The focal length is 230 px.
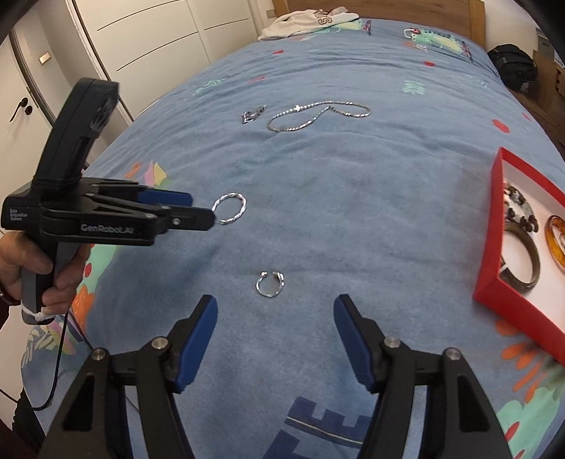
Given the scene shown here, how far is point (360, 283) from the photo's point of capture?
0.501ft

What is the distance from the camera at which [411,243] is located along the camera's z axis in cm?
15.8

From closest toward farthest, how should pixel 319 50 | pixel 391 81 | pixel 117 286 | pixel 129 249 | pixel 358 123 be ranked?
pixel 117 286
pixel 129 249
pixel 358 123
pixel 391 81
pixel 319 50

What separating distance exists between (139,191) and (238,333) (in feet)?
0.517

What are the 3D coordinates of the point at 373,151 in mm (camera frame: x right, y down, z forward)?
(100, -87, 225)

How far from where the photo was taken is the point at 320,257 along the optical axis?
0.172 m

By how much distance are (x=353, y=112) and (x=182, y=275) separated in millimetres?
301

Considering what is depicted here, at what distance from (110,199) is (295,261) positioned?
14.7 cm

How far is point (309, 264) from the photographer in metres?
0.171

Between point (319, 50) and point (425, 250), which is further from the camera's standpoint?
point (319, 50)

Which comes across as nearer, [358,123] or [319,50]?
[358,123]

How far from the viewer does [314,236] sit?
7.24 inches

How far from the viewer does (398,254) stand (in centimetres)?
15.7

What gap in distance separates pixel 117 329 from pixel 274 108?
378 millimetres

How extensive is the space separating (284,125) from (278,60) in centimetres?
44.5

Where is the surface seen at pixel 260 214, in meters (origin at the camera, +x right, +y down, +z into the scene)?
(-0.021, -0.014, 0.212)

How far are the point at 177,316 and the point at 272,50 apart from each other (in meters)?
0.958

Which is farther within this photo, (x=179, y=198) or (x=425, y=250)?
(x=179, y=198)

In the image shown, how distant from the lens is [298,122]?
0.287 meters

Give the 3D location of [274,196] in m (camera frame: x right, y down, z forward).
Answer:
(-0.008, -0.032, 0.221)

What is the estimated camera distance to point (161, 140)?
1.217 feet

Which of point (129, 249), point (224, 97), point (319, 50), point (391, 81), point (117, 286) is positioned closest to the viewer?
point (117, 286)

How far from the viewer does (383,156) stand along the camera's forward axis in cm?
21.8
